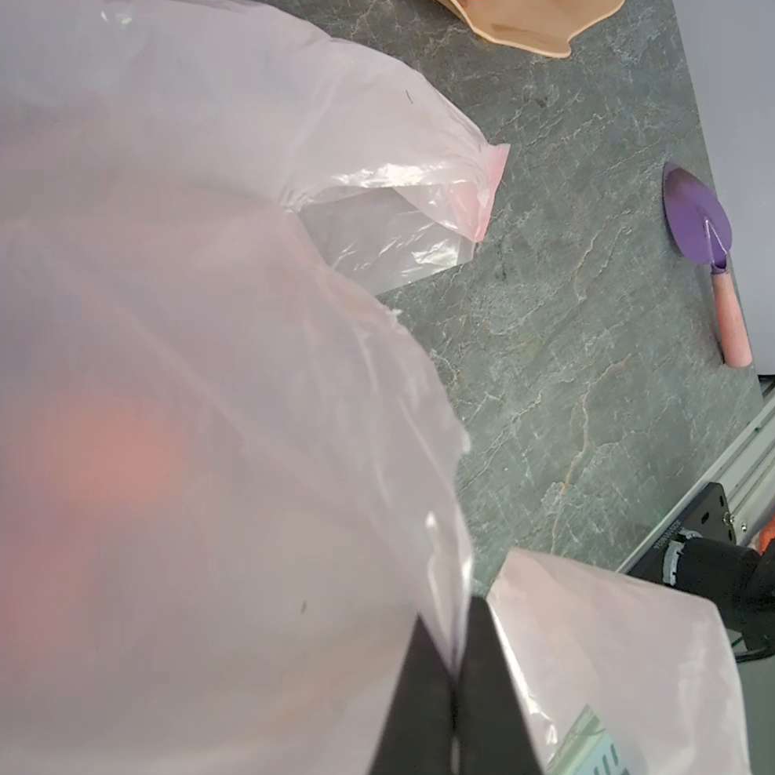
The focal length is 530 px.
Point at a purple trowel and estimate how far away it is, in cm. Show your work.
Pixel: (692, 206)
Edge pixels: (673, 164), (750, 348)
Apparent size = √((750 - 673)² + (348 - 164)²) = 199 px
True size ≈ 19.8 cm
Depth = focal length · true size / apparent size = 530 · 19.8 / 199 = 52.7 cm
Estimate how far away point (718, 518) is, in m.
0.516
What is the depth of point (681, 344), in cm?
51.5
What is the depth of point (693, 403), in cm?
51.8
